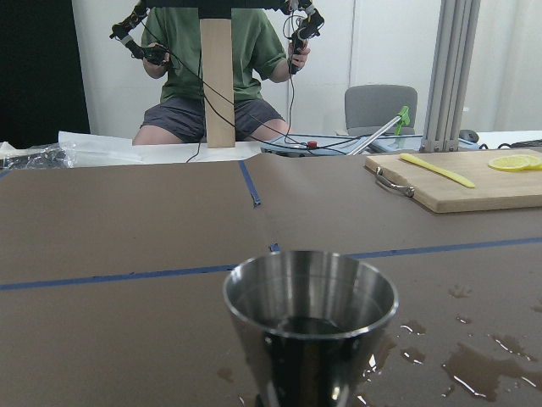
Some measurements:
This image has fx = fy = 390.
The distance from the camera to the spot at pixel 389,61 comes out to 8.8 ft.
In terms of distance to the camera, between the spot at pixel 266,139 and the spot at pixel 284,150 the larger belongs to the spot at pixel 266,139.
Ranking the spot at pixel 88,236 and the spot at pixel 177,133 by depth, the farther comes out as the spot at pixel 177,133.
